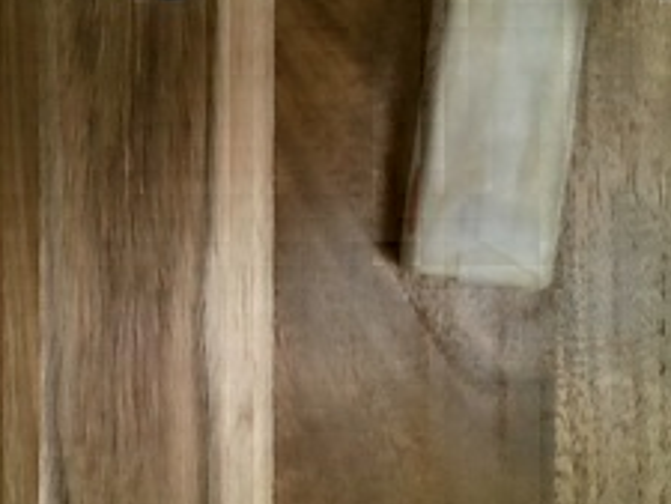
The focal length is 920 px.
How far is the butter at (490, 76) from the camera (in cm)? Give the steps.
True size ≈ 3.5 cm
Edge pixels: (427, 68), (578, 89)
Apparent size = sqrt((578 - 427)^2 + (89 - 68)^2) = 152 px
Distance from the camera = focal length * true size / apparent size = 920 * 3.5 / 152 = 21.2 cm
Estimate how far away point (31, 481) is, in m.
0.254
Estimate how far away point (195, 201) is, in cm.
24.8
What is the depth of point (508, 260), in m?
0.218
